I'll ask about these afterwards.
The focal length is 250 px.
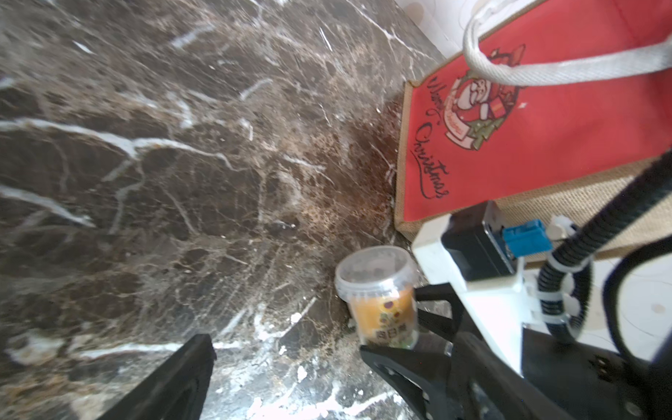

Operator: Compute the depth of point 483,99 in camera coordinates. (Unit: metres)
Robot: 0.26 m
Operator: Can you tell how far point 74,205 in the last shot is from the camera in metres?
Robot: 0.13 m
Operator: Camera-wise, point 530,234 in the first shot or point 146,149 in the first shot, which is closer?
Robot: point 530,234 in the first shot
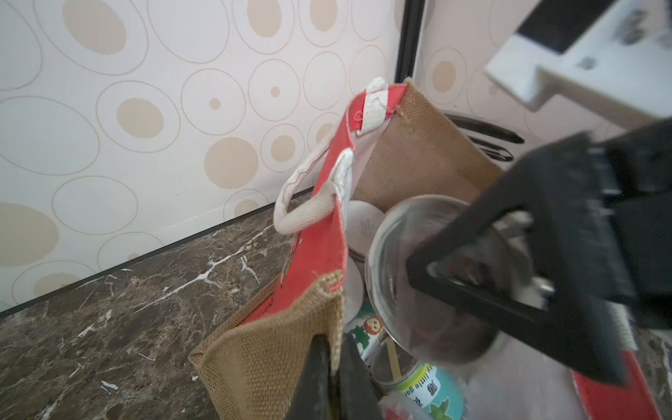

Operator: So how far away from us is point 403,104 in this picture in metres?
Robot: 0.21 m
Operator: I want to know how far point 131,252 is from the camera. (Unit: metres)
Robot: 0.46 m
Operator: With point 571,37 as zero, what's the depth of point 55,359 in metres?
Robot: 0.21 m
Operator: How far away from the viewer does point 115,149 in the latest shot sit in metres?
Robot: 0.38 m
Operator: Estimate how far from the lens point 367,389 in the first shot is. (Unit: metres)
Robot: 0.23 m
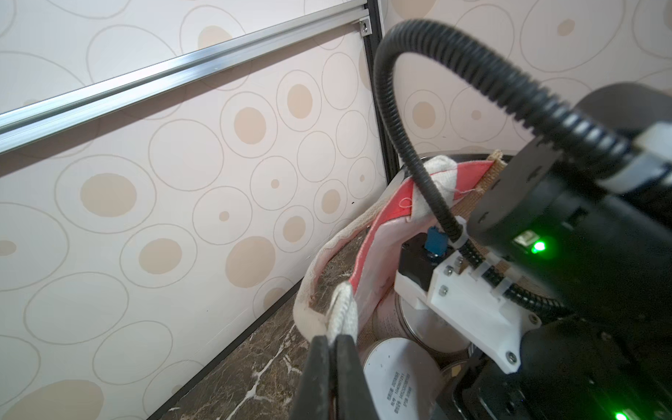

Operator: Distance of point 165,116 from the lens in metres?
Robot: 0.35 m
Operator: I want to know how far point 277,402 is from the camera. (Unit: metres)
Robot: 0.37 m
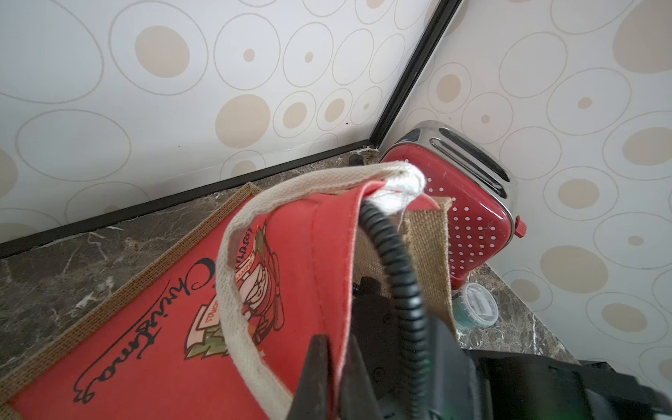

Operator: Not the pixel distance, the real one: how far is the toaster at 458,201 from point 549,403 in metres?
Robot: 0.30 m
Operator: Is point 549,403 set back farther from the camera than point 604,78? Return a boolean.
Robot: false
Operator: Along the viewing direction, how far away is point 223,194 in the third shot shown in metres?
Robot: 0.43 m
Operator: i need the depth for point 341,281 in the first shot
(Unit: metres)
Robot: 0.20 m
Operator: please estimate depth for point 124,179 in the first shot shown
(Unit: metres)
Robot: 0.14 m
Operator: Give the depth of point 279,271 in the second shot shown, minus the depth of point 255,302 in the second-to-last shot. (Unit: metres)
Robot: -0.11 m
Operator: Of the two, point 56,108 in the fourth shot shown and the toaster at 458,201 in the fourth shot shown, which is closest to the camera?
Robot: point 56,108 in the fourth shot shown
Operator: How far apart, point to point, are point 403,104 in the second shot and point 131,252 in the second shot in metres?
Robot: 0.54 m
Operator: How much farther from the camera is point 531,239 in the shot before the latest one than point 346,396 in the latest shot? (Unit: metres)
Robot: 0.02 m
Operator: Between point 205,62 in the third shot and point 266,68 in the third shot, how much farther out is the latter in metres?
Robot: 0.08 m
